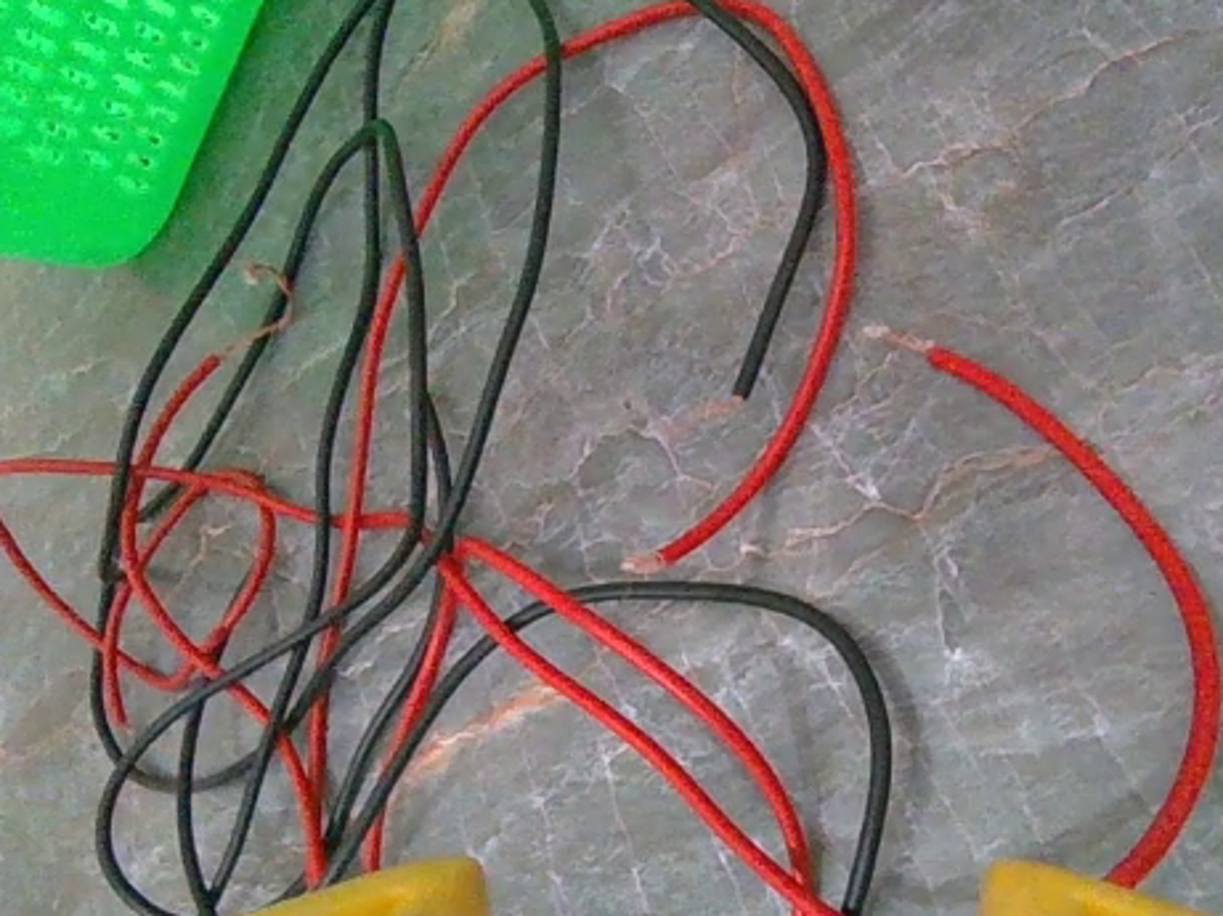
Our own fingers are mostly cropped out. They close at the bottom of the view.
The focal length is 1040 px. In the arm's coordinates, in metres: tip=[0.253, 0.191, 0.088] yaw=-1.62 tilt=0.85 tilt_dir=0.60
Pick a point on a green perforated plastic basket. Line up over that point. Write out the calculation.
Green perforated plastic basket: pixel (59, 30)
Where the gripper would land: (1018, 832)
Error right in the image ≈ -0.207 m
Error up in the image ≈ 0.182 m
Image right, in the arm's axes = (cos(yaw), sin(yaw)) = (cos(-1.62), sin(-1.62)) = (-0.049, -0.999)
Image up, in the arm's axes = (-sin(yaw), cos(yaw)) = (0.999, -0.049)
Move = error right * image right + error up * image up = -0.207 * (-0.049, -0.999) + 0.182 * (0.999, -0.049) = (0.192, 0.198) m
New position = tip + move = (0.253, 0.191) + (0.192, 0.198) = (0.445, 0.389) m
Distance to move = sqrt(0.192^2 + 0.198^2) = 0.276 m
Lined up before moving (within 0.02 m)? 0.276 >= 0.02, so no
